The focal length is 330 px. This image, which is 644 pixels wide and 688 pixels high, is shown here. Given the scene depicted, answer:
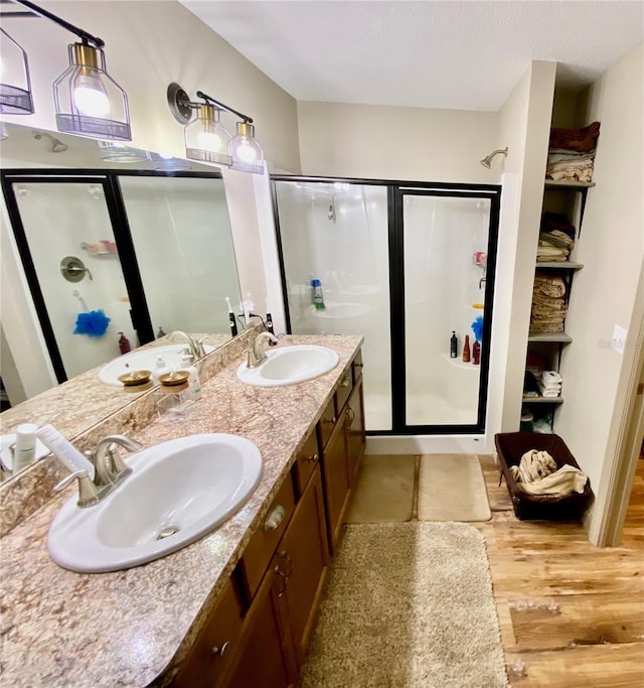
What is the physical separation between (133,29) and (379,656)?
7.73 ft

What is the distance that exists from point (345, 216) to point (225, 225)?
1192 mm

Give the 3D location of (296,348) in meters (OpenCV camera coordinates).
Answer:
(-0.14, 0.02, 1.84)

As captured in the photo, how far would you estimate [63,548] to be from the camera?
2.22 feet

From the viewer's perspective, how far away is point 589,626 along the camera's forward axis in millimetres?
1323

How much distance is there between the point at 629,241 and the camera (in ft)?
4.62

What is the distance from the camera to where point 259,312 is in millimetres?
2041

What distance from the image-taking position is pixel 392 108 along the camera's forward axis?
2.19 meters

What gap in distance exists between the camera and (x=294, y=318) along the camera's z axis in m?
2.34

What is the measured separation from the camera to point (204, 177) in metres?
1.55

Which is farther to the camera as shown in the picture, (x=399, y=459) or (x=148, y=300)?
(x=399, y=459)

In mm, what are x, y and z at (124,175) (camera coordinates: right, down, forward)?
(-667, -567, 1127)

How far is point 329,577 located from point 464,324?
208 centimetres

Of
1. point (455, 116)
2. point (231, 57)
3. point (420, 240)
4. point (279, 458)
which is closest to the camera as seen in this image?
point (279, 458)

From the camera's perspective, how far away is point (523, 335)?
6.39 ft

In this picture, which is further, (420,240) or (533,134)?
(420,240)

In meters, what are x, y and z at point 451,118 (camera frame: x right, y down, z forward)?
(0.85, -1.49, 2.21)

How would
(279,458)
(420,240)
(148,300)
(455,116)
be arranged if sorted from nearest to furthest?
1. (279,458)
2. (148,300)
3. (455,116)
4. (420,240)

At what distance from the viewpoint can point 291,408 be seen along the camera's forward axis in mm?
1223

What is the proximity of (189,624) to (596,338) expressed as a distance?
2.00m

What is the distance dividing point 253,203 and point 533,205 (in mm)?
1506

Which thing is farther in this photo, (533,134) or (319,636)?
(533,134)

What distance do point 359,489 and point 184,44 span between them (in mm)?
2343
